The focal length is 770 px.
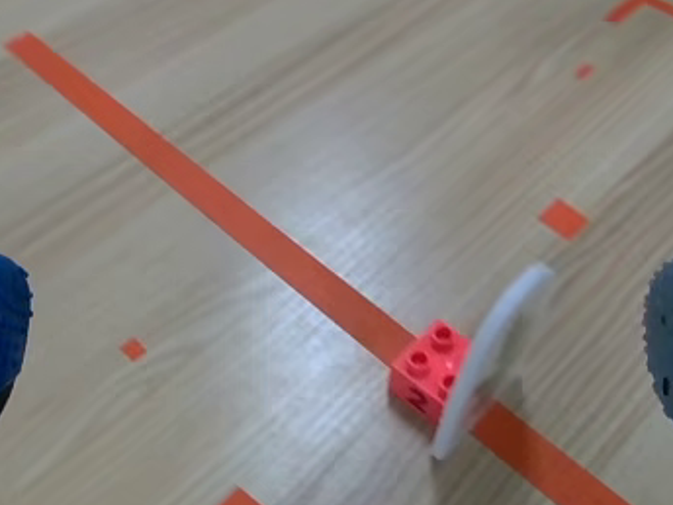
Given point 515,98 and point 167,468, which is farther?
point 515,98

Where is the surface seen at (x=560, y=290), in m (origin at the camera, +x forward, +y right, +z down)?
(0.362, 0.102, 0.018)

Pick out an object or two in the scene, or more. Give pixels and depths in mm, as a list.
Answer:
- small red brick (435,363): 314 mm

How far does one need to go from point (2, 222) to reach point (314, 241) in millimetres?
157

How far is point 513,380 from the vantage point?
1.089 ft

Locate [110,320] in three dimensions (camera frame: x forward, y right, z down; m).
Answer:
(0.343, -0.103, 0.031)

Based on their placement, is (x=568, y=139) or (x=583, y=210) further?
(x=568, y=139)

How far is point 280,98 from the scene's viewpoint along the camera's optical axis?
43.9cm

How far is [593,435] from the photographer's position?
0.32 meters

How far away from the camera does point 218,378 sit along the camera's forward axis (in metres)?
0.33

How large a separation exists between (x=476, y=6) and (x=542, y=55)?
59mm

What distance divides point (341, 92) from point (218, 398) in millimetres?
203

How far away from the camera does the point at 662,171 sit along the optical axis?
0.41m

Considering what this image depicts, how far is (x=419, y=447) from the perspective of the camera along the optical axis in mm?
312

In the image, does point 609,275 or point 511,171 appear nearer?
point 609,275

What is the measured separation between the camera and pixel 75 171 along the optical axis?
0.40 metres

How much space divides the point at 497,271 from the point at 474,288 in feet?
0.05

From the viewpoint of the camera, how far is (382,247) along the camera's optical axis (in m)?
0.37
